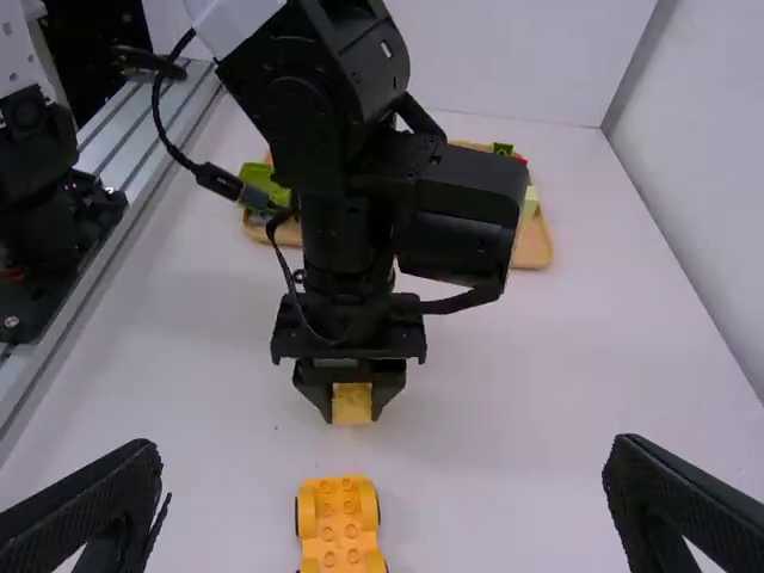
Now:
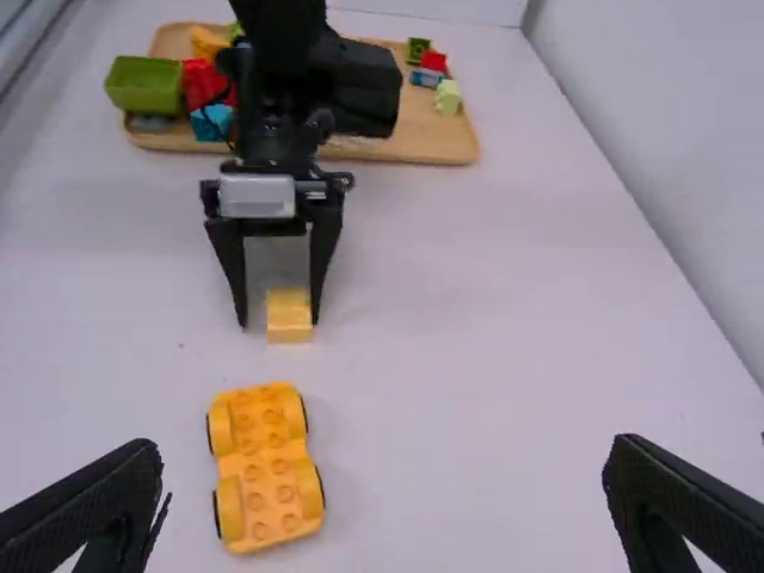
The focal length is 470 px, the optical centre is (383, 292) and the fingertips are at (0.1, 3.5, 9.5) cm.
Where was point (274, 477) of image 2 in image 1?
[348, 565]
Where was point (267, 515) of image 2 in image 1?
out of view
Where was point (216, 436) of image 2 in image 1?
[302, 519]
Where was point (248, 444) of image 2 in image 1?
[328, 531]
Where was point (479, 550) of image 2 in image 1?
out of view
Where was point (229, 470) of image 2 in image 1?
[311, 553]
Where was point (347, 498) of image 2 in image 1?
out of view
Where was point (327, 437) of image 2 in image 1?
[396, 531]
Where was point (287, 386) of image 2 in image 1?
[364, 479]
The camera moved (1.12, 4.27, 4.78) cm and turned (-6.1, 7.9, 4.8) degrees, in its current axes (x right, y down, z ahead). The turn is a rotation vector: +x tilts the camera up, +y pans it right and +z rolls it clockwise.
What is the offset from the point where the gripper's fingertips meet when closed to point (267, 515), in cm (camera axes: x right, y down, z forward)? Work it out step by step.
Same point in image 1: out of view, so can't triangulate
Depth by eye: about 25.7 cm
Right of the camera = (x - centre x) * depth / focal length = (267 - 383) * 25.7 / 470 = -6.3 cm
Down from the camera = (y - centre y) * depth / focal length = (515 - 292) * 25.7 / 470 = 12.2 cm
From the fingertips = (right, down, depth) - fingertips = (-6.3, 12.2, 25.7) - (0.1, 3.5, 9.5) = (-6.4, 8.7, 16.2) cm
If I closed now, would that point be between the fingertips? no
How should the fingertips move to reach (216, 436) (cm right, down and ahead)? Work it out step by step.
Same point in image 1: (302, 519)
Lens distortion: small
Without the rotation = (302, 519) rotated by (6.1, -7.9, -4.8) degrees = (256, 474)
Parallax in x = 256 - 216 = 40 px
Pixels from centre = 256 - 383 = -127 px
Depth = (focal length * move right - pixels from centre * move ahead) / parallax = (470 * 1.12 - (-127) * 4.78) / 40 = (526.4 - (-607.06)) / 40 = 1133.46 / 40 = 28.3 cm
Right of the camera = (x - centre x) * depth / focal length = (216 - 383) * 28.3 / 470 = -10.1 cm
Down from the camera = (y - centre y) * depth / focal length = (436 - 292) * 28.3 / 470 = 8.7 cm
From the fingertips = (right, down, depth) - fingertips = (-10.1, 8.7, 28.3) - (0.1, 3.5, 9.5) = (-10.2, 5.2, 18.8) cm
If I closed now, would that point be between the fingertips? no
